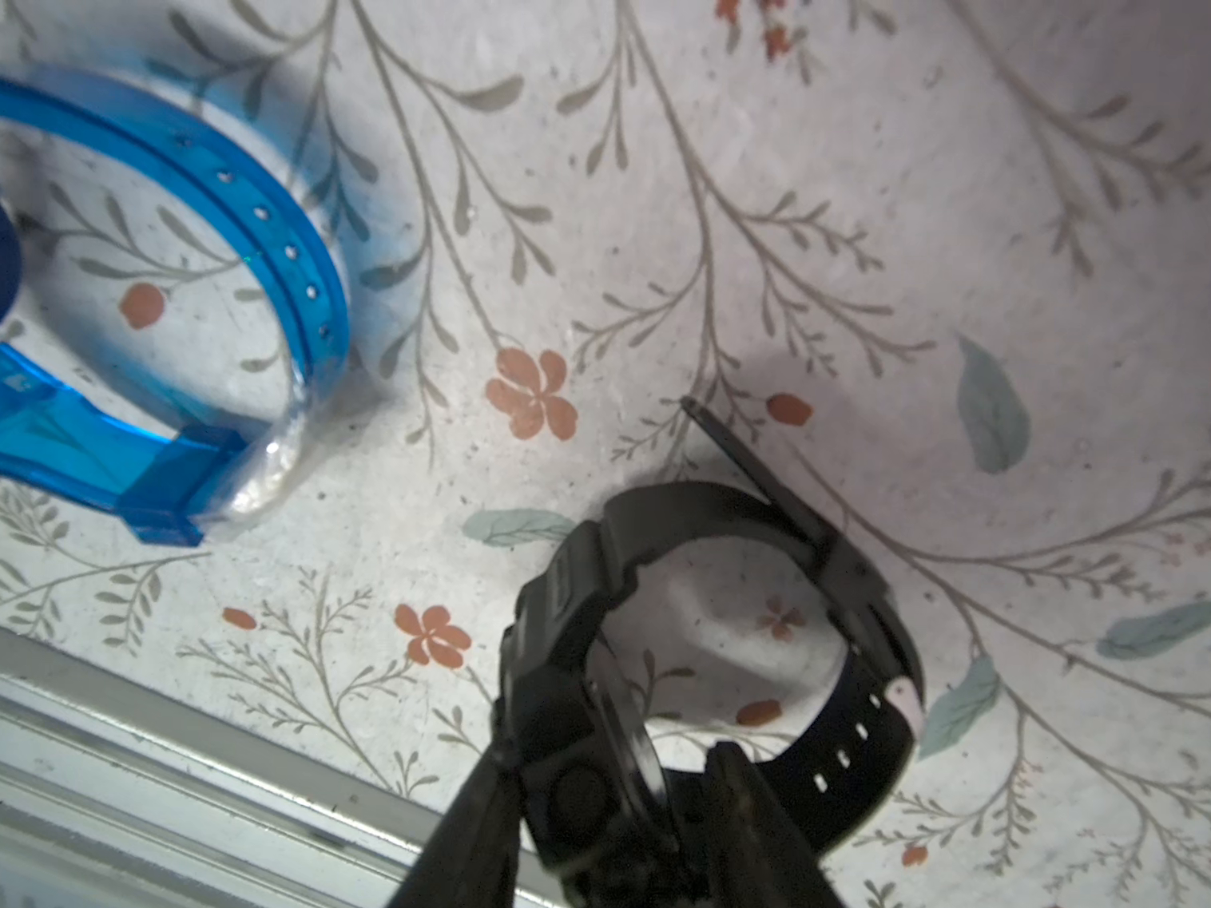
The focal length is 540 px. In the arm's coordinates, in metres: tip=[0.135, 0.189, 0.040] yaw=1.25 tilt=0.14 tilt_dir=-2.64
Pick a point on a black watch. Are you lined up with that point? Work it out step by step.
Black watch: at (558, 736)
Where the gripper would land: (631, 650)
Gap right in the image ≈ -0.008 m
Gap up in the image ≈ 0.015 m, ignoring height (the point only appears below the landing spot because of the viewpoint)
Image right, in the arm's axes = (cos(yaw), sin(yaw)) = (cos(1.25), sin(1.25)) = (0.315, 0.949)
Image up, in the arm's axes = (-sin(yaw), cos(yaw)) = (-0.949, 0.315)
Move = gap right × image right + gap up × image up = -0.008 × (0.315, 0.949) + 0.015 × (-0.949, 0.315) = (-0.017, -0.003) m
Goal = tip + move = (0.135, 0.189) + (-0.017, -0.003) = (0.118, 0.186) m
Distance to move = √((-0.017)² + (-0.003)²) = 0.017 m
Lined up (within 0.02 m)? 0.017 < 0.02, so yes
